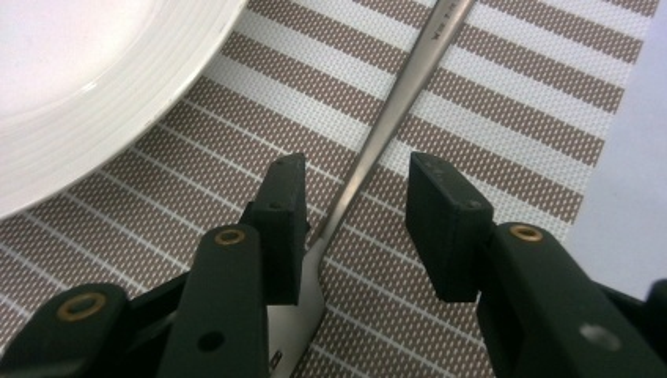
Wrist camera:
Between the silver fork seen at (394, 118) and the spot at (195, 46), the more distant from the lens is the silver fork seen at (394, 118).
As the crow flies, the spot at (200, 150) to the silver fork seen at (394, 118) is 71 mm.
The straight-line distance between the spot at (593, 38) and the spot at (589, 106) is 29 mm.
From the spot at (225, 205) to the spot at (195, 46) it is 51 mm.
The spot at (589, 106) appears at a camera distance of 124 mm.
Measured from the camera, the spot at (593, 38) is 131 mm away.
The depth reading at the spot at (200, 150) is 123 mm.
